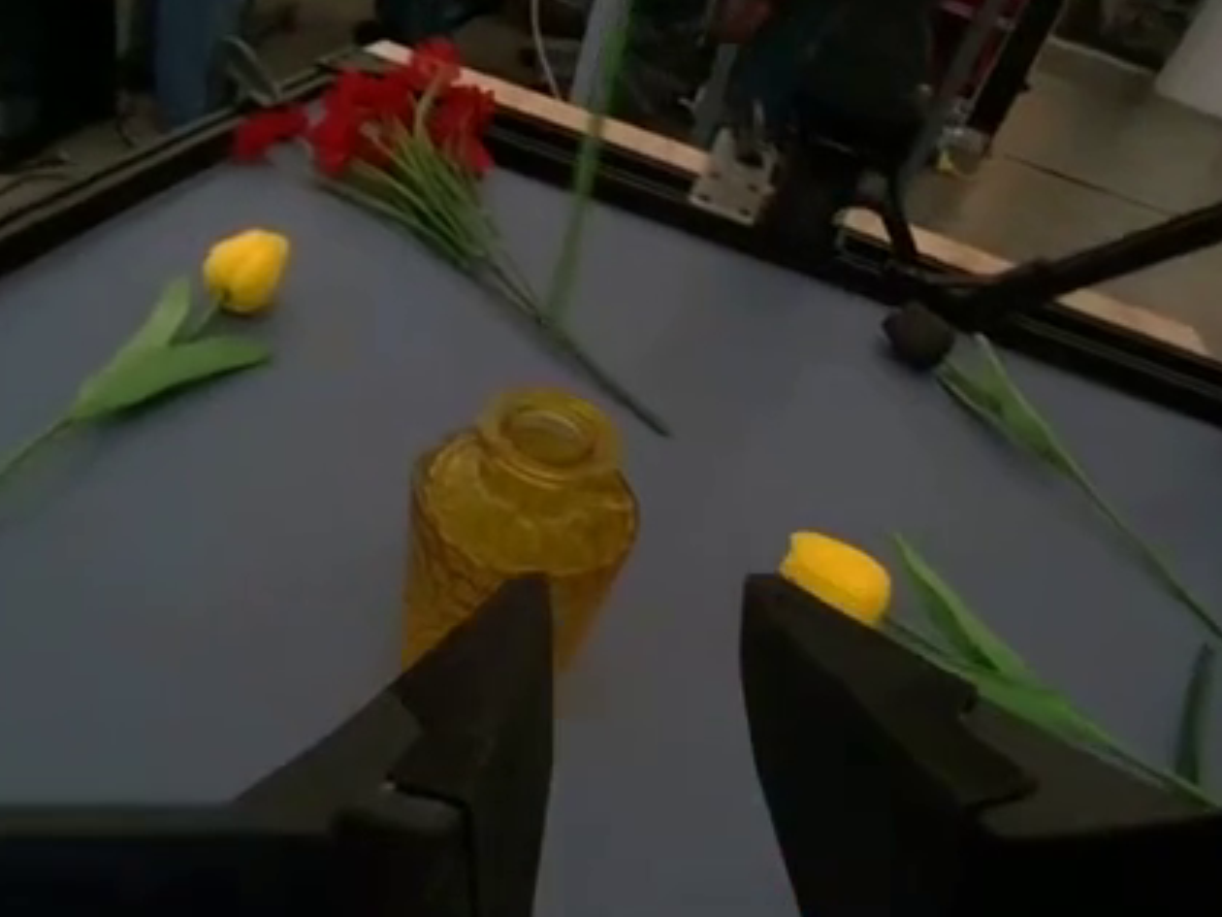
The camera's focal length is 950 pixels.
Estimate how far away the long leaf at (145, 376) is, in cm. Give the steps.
True span ≈ 8.4 cm
Edge pixels: (77, 401), (248, 341)
Apparent span = sqrt((248 - 77)^2 + (401 - 341)^2) = 181 px
Distance from the camera = focal length * true span / apparent span = 950 * 8.4 / 181 = 44.1 cm
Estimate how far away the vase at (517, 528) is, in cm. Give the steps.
True span ≈ 7.1 cm
Edge pixels: (412, 527), (636, 531)
Apparent span = sqrt((636 - 412)^2 + (531 - 527)^2) = 224 px
Distance from the camera = focal length * true span / apparent span = 950 * 7.1 / 224 = 30.1 cm
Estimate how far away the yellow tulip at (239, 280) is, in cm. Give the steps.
True span ≈ 4.3 cm
Edge pixels: (230, 311), (255, 230)
Apparent span = sqrt((255 - 230)^2 + (311 - 230)^2) = 85 px
Distance from the camera = focal length * true span / apparent span = 950 * 4.3 / 85 = 48.1 cm
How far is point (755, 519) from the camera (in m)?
0.450
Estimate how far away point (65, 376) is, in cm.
41.0
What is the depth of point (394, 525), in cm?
38.9
